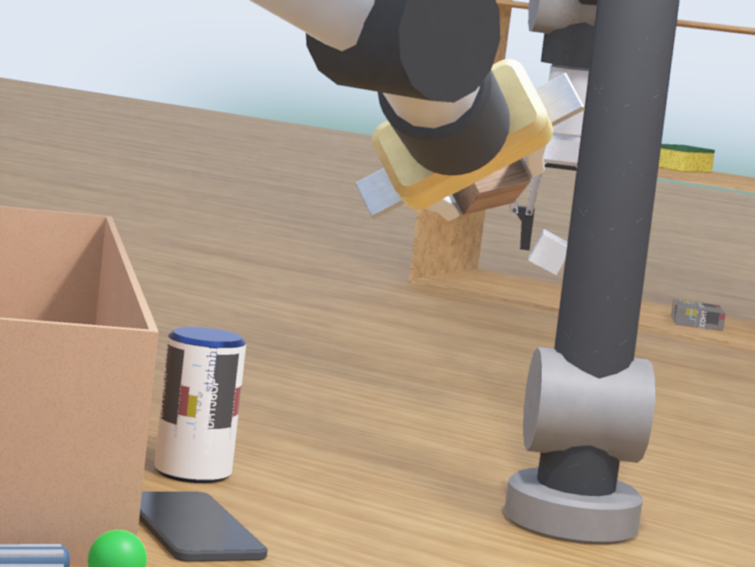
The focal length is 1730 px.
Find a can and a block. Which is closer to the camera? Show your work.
Can: at (200, 405), depth ~ 143.4 cm
Block: at (549, 252), depth ~ 172.8 cm
Compare the depths: 143.4 < 172.8
Closer to the camera: can
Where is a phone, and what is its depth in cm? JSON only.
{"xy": [197, 528], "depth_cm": 130.0}
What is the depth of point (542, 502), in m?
1.413
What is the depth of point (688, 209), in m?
4.749
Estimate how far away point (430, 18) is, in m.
0.750
